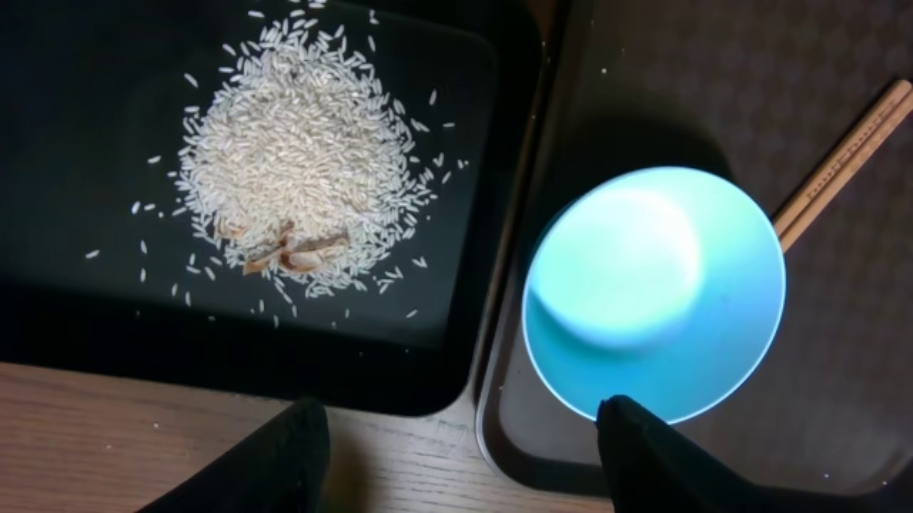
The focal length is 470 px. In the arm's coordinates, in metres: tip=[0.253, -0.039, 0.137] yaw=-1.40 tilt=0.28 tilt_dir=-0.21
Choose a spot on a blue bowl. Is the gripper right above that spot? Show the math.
Blue bowl: at (654, 289)
Where the gripper would land: (428, 267)
Offset right in the image ≈ 0.122 m
Offset up in the image ≈ -0.013 m
Image right, in the arm's axes = (cos(yaw), sin(yaw)) = (cos(-1.40), sin(-1.40)) = (0.170, -0.985)
Image up, in the arm's axes = (-sin(yaw), cos(yaw)) = (0.985, 0.170)
Move = offset right × image right + offset up × image up = 0.122 × (0.170, -0.985) + (-0.013) × (0.985, 0.170) = (0.008, -0.122) m
Goal = tip + move = (0.253, -0.039) + (0.008, -0.122) = (0.261, -0.161) m
Distance to move = √(0.008² + (-0.122)²) = 0.122 m
Lined up (within 0.02 m)? 0.122 ≥ 0.02, so no
